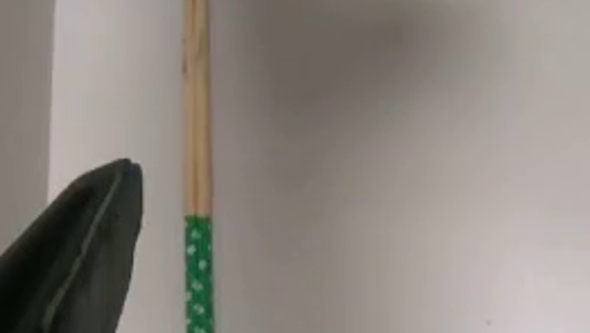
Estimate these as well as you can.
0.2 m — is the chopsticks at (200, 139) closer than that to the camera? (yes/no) No
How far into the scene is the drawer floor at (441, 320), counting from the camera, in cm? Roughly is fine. 38 cm
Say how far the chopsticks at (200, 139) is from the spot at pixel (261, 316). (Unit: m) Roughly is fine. 0.10 m
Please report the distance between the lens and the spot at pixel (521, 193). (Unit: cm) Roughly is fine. 38 cm
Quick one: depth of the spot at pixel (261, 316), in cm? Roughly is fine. 40 cm
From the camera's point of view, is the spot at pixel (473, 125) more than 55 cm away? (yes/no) No
